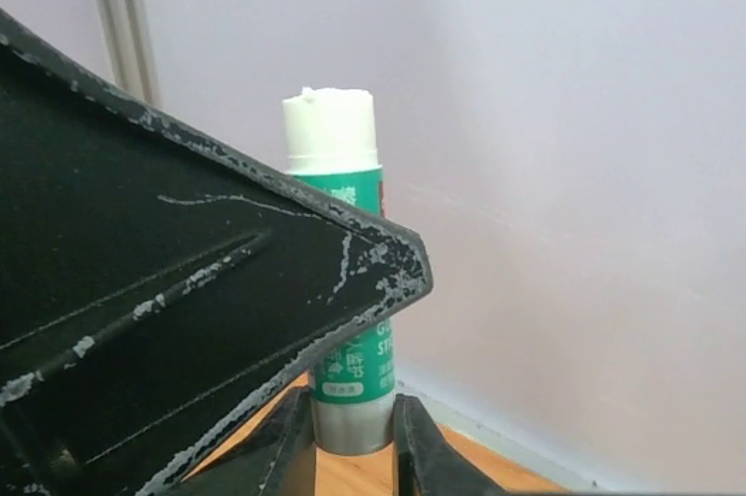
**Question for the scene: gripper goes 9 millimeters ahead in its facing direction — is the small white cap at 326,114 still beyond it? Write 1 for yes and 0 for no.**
1

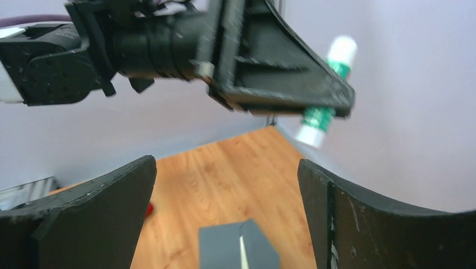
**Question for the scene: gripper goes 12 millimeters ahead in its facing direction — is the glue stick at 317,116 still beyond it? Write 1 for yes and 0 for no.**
1

